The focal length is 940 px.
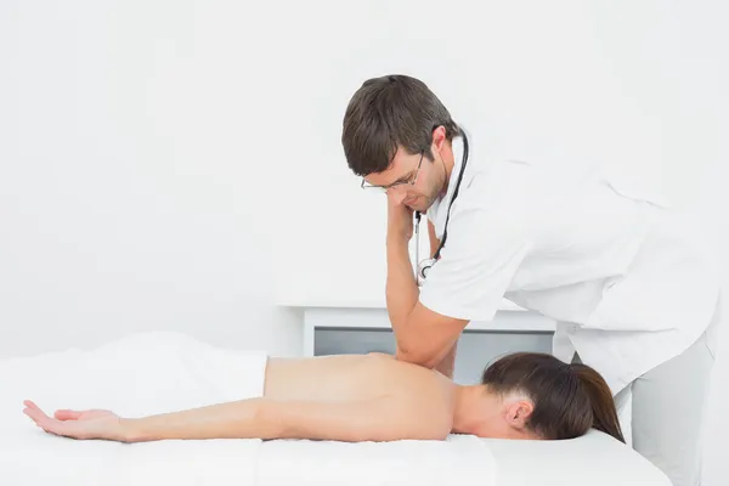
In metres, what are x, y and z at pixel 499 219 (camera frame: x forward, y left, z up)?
(1.68, -0.24, 0.04)

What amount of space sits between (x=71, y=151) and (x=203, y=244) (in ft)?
1.92

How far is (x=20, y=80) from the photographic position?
3.37m

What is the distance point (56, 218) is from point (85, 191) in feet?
0.47

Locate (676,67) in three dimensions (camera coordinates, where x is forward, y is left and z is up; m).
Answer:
(3.25, -1.07, 0.60)

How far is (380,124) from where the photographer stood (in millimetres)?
1685

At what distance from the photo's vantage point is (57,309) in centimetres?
338

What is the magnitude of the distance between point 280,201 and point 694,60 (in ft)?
4.96

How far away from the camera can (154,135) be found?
3326mm

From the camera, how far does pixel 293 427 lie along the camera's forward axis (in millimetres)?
1634

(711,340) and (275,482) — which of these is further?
(711,340)

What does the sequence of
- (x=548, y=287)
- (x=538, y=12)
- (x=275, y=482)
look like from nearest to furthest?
1. (x=275, y=482)
2. (x=548, y=287)
3. (x=538, y=12)

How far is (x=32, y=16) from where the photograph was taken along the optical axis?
11.1 feet

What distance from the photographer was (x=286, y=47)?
130 inches

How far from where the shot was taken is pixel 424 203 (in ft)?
6.13

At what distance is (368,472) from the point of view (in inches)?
60.2

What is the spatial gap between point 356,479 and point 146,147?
209 cm

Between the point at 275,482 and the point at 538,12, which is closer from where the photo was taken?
the point at 275,482

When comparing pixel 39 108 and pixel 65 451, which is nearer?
pixel 65 451

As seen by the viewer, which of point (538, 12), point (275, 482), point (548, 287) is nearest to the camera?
point (275, 482)

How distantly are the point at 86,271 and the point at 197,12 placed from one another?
3.27 feet

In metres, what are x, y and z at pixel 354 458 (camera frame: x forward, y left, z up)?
(1.56, 0.02, -0.36)

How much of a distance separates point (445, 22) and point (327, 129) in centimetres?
55
